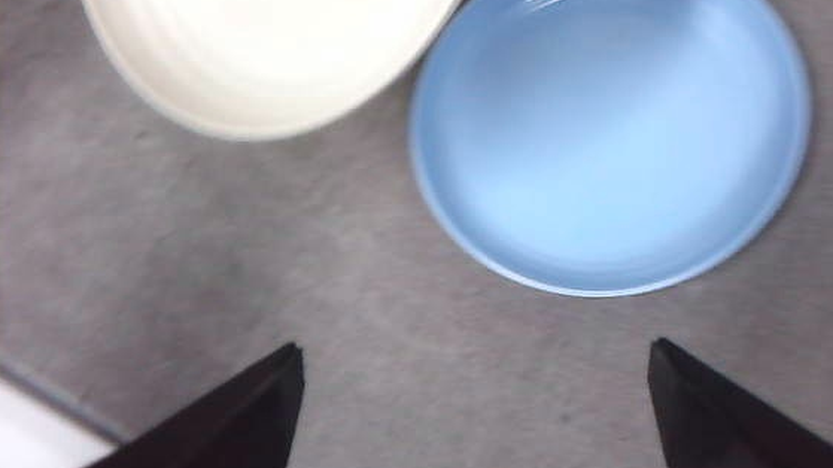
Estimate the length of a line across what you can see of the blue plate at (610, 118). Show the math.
Real size ~ 20.3 cm
Edge pixels: (412, 119), (809, 119)
Size in pixels = 809 - 412 = 397 px
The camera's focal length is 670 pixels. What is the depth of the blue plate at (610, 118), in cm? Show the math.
Distance = focal length * real size / size in pixels = 670 * 20.3 / 397 = 34.3 cm
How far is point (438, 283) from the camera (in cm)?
35.9
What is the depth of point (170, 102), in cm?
28.2
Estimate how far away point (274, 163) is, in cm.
40.4
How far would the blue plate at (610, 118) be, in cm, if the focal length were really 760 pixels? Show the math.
Distance = focal length * real size / size in pixels = 760 * 20.3 / 397 = 38.9 cm
